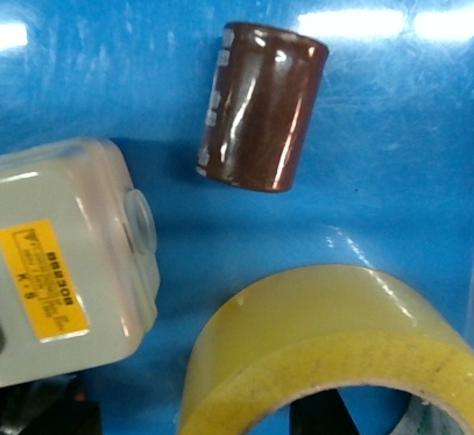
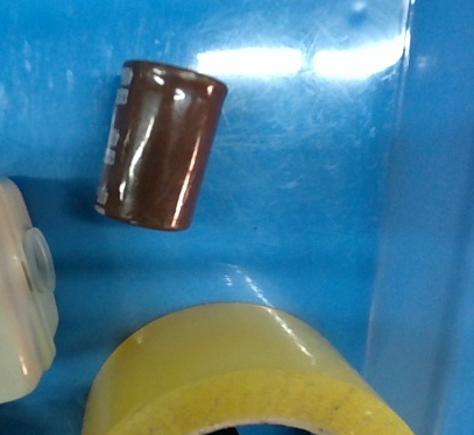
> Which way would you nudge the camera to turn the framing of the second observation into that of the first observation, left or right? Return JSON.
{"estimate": "left"}
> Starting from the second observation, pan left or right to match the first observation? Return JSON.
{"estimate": "left"}
